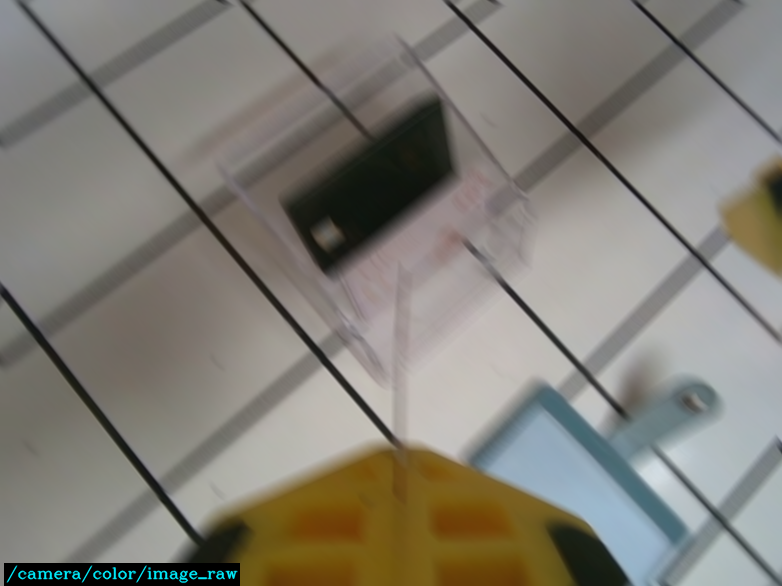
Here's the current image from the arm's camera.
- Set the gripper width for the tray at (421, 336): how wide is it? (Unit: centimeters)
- 11.7 centimetres
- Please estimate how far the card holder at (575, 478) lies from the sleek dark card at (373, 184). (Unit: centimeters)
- 17.7 centimetres
